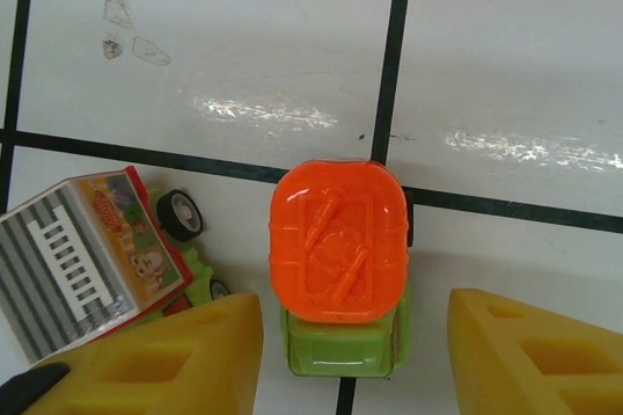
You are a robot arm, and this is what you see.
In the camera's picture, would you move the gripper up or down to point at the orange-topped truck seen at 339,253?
Up.
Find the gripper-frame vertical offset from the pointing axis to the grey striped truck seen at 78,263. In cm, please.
1.6 centimeters up.
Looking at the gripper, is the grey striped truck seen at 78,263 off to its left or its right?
Left.
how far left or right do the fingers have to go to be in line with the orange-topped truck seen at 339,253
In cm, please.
0.3 centimeters to the left.
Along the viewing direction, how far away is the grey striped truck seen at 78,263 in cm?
8.3 centimeters.
